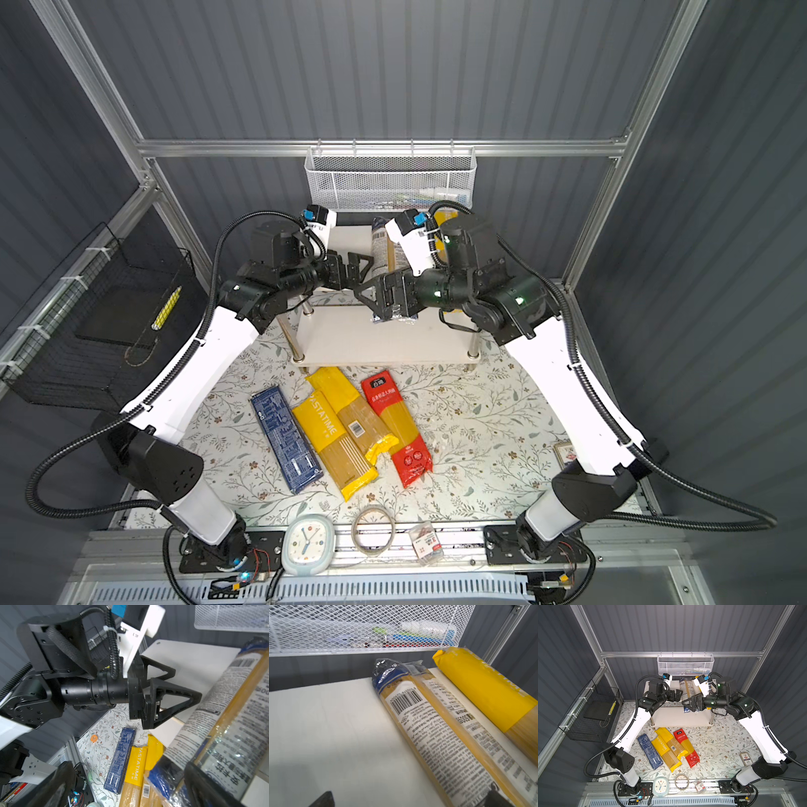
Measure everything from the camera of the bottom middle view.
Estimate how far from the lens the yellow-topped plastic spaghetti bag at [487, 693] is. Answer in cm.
Approximately 20.2 cm
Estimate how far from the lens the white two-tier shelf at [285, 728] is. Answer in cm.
Approximately 13.9 cm
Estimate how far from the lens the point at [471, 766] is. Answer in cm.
Approximately 12.3 cm
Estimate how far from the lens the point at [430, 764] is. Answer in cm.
Approximately 12.9 cm
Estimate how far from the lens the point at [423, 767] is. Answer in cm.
Approximately 13.7 cm
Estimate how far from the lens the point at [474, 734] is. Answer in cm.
Approximately 14.8 cm
